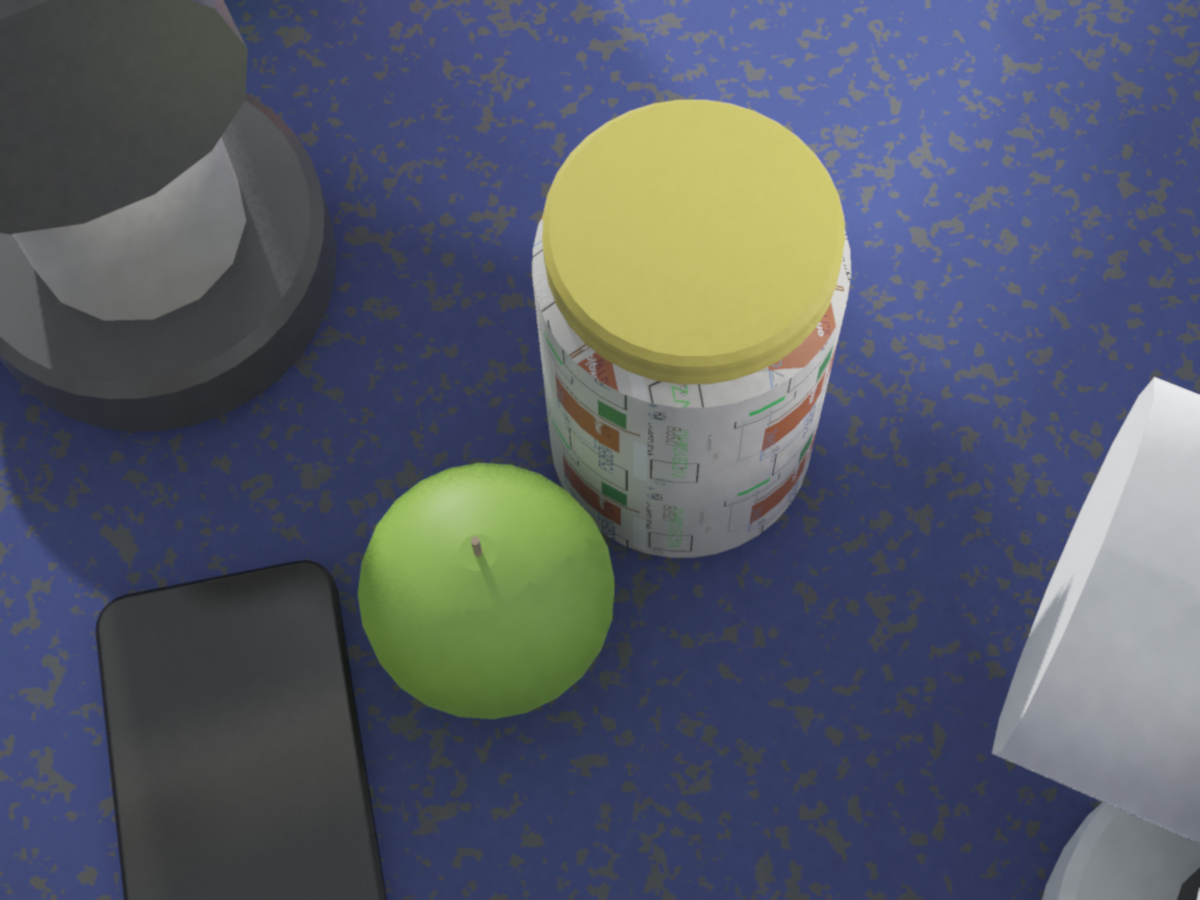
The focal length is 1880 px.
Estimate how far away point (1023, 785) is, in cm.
57.4
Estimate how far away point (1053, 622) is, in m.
0.49
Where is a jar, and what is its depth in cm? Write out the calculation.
Pixel: (688, 322)
Endpoints: (534, 293), (832, 361)
Size in pixels = √((832 - 534)² + (361 - 293)²) = 306 px
Real size ≈ 8.3 cm
Distance from the camera = focal length × real size / size in pixels = 1880 × 8.3 / 306 = 51.0 cm
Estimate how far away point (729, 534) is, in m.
0.58
